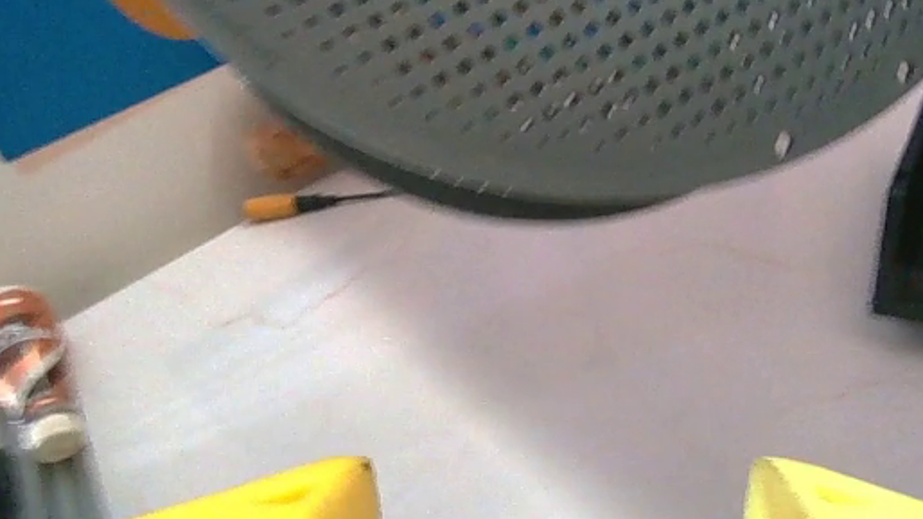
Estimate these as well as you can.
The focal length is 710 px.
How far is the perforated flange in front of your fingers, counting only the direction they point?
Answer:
Approx. 5.4 centimeters.
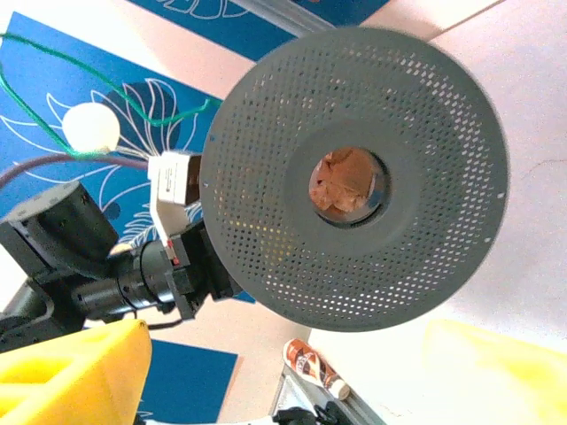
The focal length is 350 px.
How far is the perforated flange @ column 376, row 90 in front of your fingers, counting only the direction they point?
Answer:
Approx. 15.5 centimeters.
